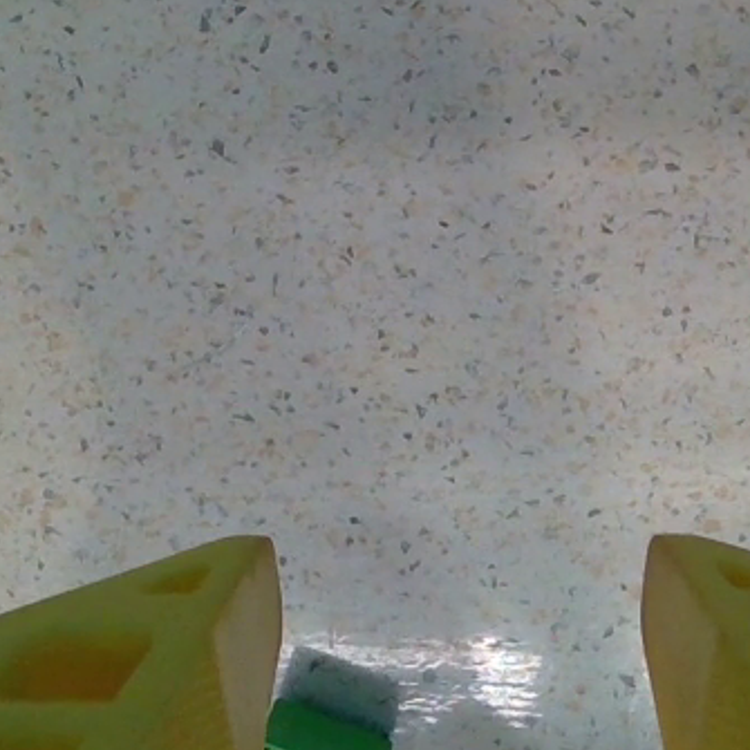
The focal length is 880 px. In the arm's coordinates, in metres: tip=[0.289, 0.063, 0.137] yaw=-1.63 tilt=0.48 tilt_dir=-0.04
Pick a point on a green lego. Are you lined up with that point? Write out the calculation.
Green lego: pixel (327, 746)
Where the gripper would land: (463, 403)
Error right in the image ~ -0.033 m
Error up in the image ~ -0.080 m
Image right, in the arm's axes = (cos(yaw), sin(yaw)) = (cos(-1.63), sin(-1.63)) = (-0.059, -0.998)
Image up, in the arm's axes = (-sin(yaw), cos(yaw)) = (0.998, -0.059)
Move = error right * image right + error up * image up = -0.033 * (-0.059, -0.998) + (-0.080) * (0.998, -0.059) = (-0.078, 0.038) m
Goal = tip + move = (0.289, 0.063) + (-0.078, 0.038) = (0.211, 0.101) m
Distance to move = sqrt((-0.078)**2 + 0.038**2) = 0.087 m
Lined up (within 0.02 m)? 0.087 >= 0.02, so no
